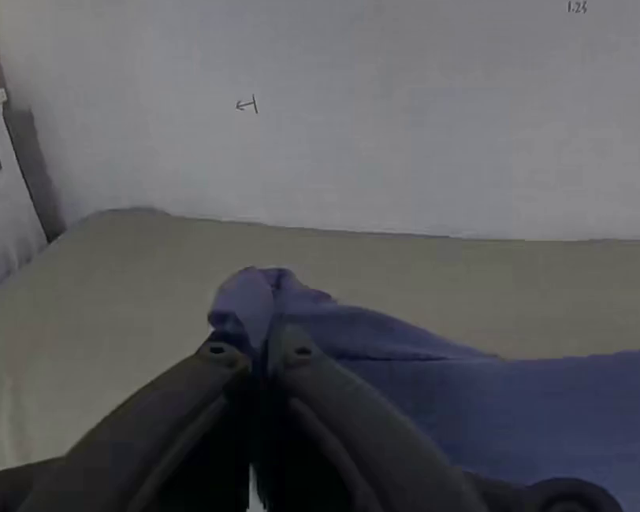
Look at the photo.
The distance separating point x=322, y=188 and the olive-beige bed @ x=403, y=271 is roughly 0.251 m.
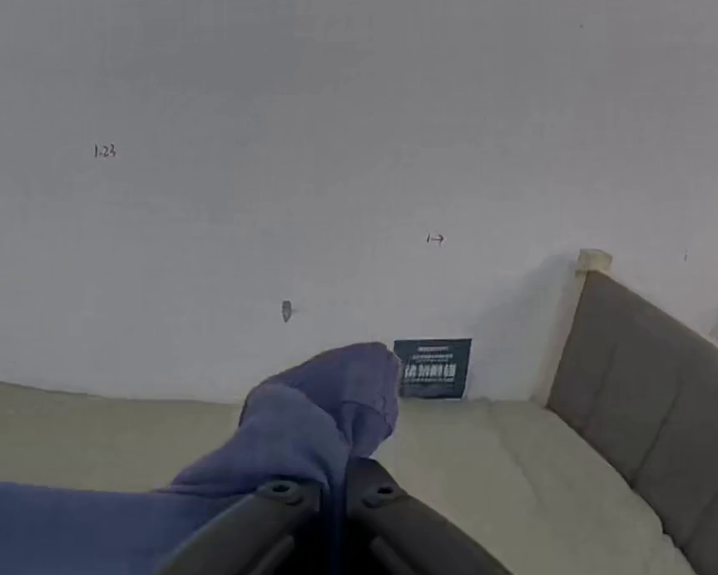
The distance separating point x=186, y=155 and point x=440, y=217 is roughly 0.470 m.
